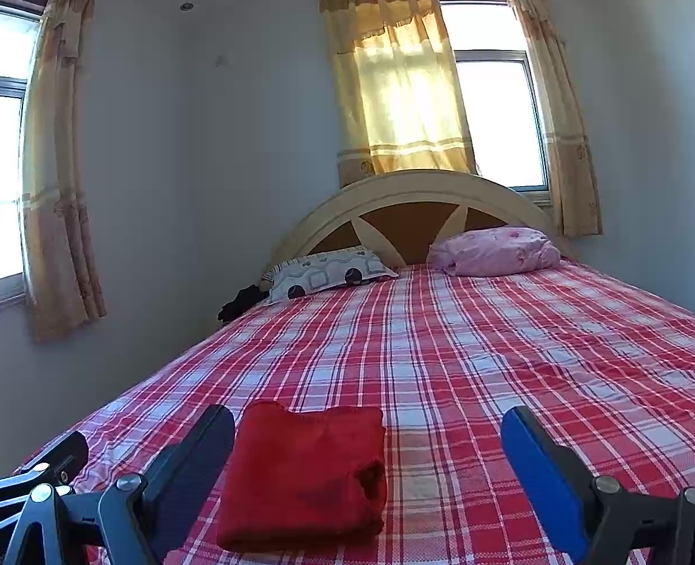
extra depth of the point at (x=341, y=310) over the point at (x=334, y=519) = 98 centimeters.
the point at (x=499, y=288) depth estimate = 122 centimeters.
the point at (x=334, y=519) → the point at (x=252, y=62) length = 250 centimeters.
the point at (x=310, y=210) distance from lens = 210 centimeters.
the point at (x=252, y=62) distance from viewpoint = 199 centimeters.
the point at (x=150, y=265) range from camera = 180 centimeters.
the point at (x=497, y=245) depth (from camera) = 150 centimeters.
